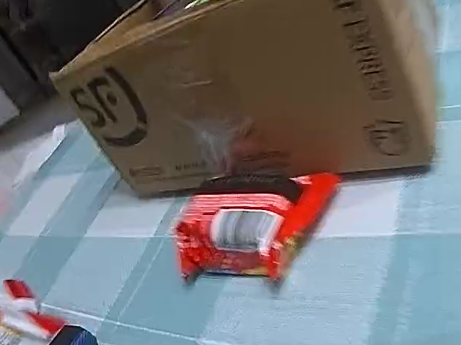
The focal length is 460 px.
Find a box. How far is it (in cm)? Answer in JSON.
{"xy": [298, 72], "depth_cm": 18.9}
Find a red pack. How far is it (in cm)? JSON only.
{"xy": [244, 224], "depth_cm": 20.1}
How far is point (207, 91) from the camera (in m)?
0.21
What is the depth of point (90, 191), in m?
0.37
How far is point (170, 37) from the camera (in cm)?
19.5
